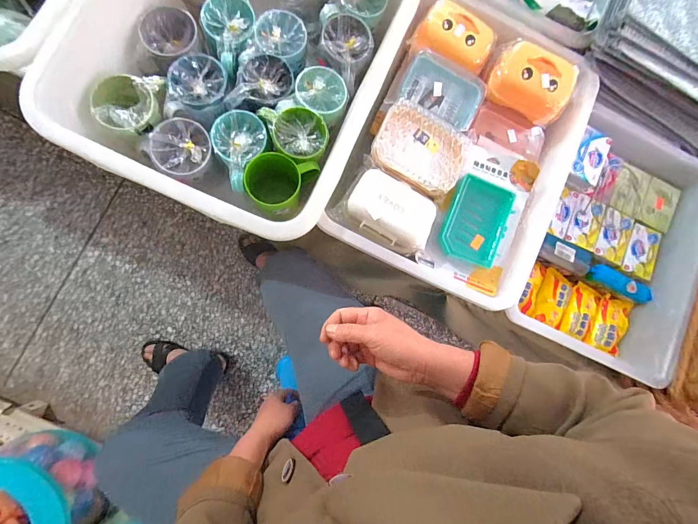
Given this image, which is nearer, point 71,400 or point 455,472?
point 455,472

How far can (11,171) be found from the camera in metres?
0.999

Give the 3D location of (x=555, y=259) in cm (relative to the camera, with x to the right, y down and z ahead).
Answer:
(37.5, -0.4, 61.2)

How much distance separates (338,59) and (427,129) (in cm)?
20.0

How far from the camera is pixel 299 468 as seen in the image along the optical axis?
0.373 m

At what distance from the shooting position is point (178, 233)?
3.417ft

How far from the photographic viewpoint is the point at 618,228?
0.628 meters

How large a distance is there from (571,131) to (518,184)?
0.459 ft

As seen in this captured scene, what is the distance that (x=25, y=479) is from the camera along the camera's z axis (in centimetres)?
67.9

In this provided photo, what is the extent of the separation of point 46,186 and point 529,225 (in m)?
1.298

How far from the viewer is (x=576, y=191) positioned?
0.625m

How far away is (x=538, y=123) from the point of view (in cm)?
55.8

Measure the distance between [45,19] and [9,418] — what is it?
89.5cm

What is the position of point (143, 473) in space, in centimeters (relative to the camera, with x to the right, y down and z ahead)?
(-31.1, 31.9, 51.1)

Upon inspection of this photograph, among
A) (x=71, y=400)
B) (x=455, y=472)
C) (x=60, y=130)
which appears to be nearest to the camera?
(x=455, y=472)

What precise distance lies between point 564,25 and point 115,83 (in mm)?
716

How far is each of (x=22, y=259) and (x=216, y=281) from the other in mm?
551

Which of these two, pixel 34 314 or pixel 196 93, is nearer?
pixel 196 93

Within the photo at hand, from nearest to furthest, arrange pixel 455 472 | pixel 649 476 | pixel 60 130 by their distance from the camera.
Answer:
pixel 649 476 < pixel 455 472 < pixel 60 130

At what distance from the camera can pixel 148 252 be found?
1028 mm

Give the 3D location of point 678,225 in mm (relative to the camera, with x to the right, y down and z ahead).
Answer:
(626, -69, 642)

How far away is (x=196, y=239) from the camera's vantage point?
3.429ft
